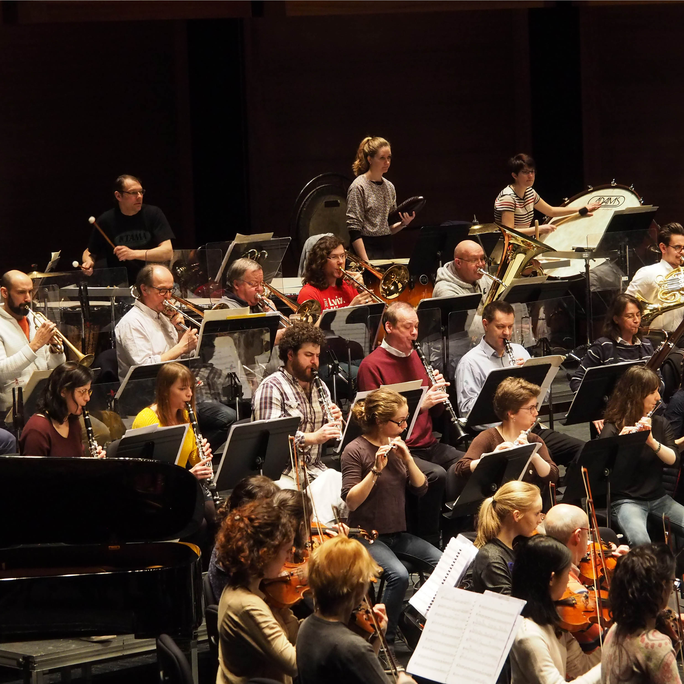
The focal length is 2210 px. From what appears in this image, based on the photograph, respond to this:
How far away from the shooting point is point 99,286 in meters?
13.5

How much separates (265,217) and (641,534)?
34.5 ft

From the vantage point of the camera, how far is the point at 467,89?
22.6m

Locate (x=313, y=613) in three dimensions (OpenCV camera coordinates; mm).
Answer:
(-79, 763, 6199)

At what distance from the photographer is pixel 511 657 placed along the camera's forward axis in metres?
7.09

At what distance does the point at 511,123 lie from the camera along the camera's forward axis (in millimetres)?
22812

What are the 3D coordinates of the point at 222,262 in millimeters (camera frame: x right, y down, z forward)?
(-798, -530, 14758)

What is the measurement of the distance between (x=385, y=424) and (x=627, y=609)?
343cm

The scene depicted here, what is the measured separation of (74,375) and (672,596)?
9.97 feet

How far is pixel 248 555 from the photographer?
670 cm

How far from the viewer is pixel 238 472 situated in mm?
9648

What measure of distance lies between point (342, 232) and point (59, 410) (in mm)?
6918

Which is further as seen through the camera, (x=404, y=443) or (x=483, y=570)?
(x=404, y=443)

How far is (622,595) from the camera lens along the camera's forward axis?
635 cm

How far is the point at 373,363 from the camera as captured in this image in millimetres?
11523

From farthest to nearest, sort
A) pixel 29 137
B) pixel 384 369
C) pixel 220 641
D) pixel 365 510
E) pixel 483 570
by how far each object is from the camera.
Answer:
pixel 29 137, pixel 384 369, pixel 365 510, pixel 483 570, pixel 220 641

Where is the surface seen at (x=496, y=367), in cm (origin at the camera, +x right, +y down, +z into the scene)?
(84, 14, 1193)

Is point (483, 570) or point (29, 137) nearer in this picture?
point (483, 570)

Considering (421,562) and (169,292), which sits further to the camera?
(169,292)

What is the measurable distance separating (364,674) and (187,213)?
15.2 meters

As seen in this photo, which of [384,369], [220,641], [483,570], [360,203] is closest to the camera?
[220,641]

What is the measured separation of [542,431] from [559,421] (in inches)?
81.7

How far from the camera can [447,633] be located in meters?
6.43
